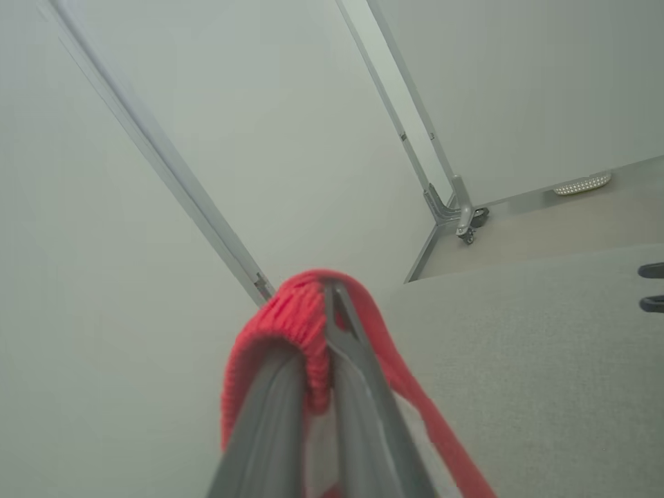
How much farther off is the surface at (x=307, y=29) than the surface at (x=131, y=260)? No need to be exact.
45 cm.
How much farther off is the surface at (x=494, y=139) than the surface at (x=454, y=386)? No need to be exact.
70 cm.
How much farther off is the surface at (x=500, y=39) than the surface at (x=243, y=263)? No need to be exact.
22 cm.
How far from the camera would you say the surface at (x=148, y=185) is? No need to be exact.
63 cm.
